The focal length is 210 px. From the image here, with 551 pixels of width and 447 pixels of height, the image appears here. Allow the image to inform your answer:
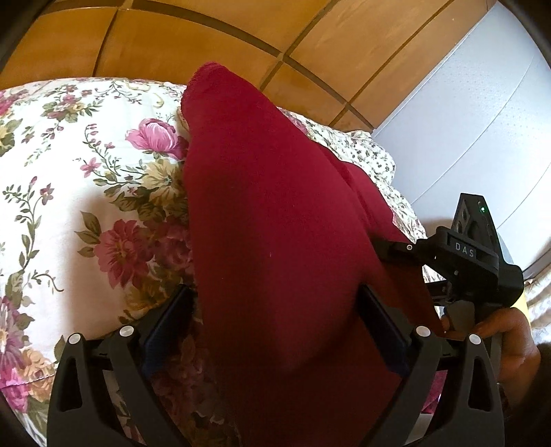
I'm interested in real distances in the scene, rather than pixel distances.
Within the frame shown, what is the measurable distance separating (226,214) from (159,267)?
0.051 metres

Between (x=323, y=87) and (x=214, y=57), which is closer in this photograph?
(x=214, y=57)

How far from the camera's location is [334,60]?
44.6cm

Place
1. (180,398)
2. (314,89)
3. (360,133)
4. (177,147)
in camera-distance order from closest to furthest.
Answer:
(180,398)
(177,147)
(314,89)
(360,133)

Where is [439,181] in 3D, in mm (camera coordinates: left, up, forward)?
(-798, 232, 785)

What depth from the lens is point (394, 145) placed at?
0.902 meters

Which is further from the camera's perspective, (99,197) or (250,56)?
(250,56)

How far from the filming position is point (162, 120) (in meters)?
0.180

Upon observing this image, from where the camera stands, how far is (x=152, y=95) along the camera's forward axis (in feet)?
0.632

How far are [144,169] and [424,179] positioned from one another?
1.108 meters

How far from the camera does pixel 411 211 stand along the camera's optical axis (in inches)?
29.75

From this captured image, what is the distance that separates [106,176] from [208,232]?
0.100 metres

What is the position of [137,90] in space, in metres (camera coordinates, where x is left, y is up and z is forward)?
(0.177, 0.179, 0.185)

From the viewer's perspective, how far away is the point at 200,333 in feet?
0.311

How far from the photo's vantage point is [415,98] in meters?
0.756

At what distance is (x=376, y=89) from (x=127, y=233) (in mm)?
918

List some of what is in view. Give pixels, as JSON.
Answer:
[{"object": "wooden panelled wall", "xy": [241, 38]}, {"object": "floral quilt", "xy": [69, 179]}, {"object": "dark red garment", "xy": [269, 220]}]

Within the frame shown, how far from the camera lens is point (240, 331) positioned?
8.1 centimetres
